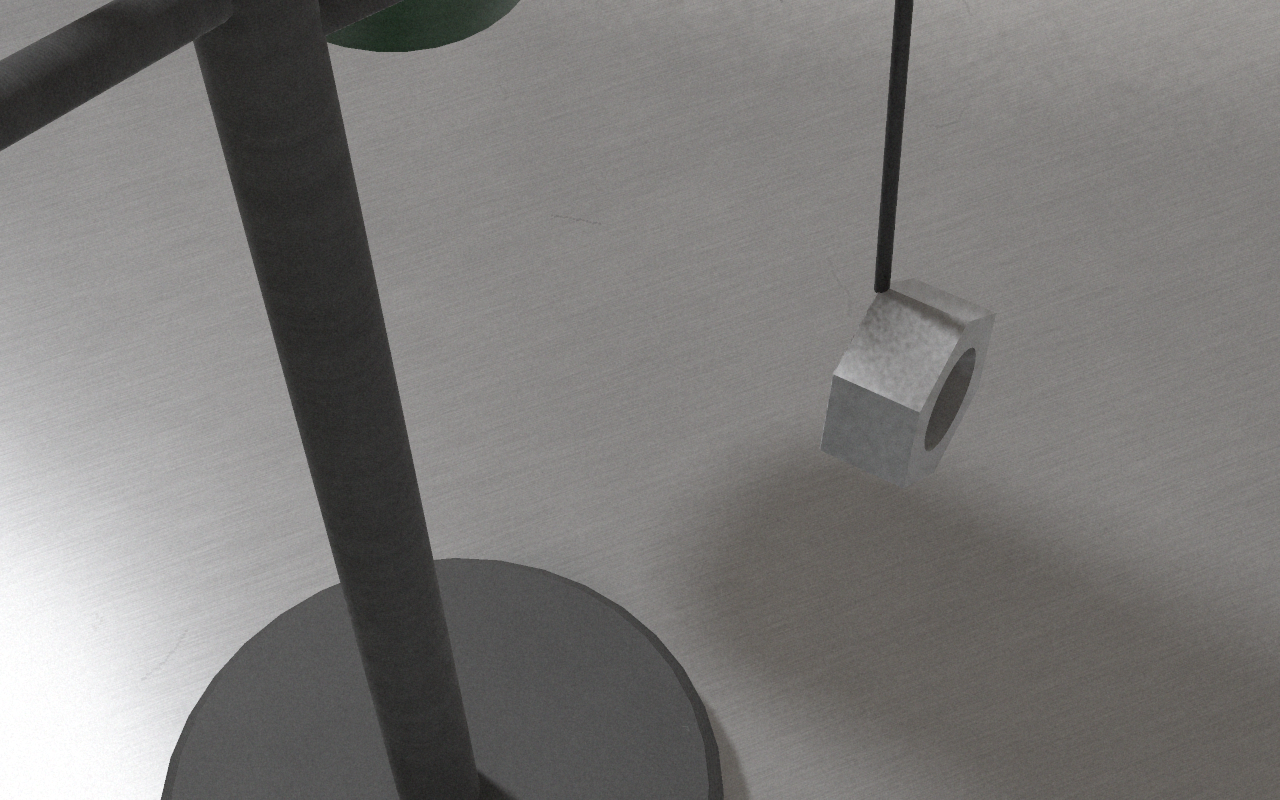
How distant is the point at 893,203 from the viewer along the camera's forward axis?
1.229ft

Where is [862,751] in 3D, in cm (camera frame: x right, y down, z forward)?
(4.8, 7.5, 48.1)

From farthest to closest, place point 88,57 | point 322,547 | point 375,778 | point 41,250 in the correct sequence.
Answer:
point 41,250 > point 322,547 > point 375,778 > point 88,57

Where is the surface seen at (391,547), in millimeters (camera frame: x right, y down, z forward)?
(-42, 25, 376)

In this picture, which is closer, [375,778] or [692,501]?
[375,778]

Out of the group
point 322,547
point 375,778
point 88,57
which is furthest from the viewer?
point 322,547

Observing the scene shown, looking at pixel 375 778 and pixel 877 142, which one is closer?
pixel 375 778

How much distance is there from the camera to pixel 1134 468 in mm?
522

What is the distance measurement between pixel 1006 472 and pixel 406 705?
0.561 ft

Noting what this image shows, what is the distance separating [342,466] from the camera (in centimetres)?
35.5

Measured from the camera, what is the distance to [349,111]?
0.600m

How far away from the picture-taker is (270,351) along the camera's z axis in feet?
1.811

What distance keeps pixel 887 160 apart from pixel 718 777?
0.156 meters

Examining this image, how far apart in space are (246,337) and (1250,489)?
0.801 ft

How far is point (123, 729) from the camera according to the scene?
19.32 inches

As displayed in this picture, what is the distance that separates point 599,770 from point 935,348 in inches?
5.12

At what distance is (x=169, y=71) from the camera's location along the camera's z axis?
0.612 m

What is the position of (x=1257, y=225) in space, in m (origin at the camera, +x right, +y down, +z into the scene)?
(0.156, -0.044, 0.564)

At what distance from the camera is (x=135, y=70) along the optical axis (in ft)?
0.864

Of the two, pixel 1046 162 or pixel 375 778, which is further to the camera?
pixel 1046 162

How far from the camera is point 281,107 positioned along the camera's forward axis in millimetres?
290

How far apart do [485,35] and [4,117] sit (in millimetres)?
378
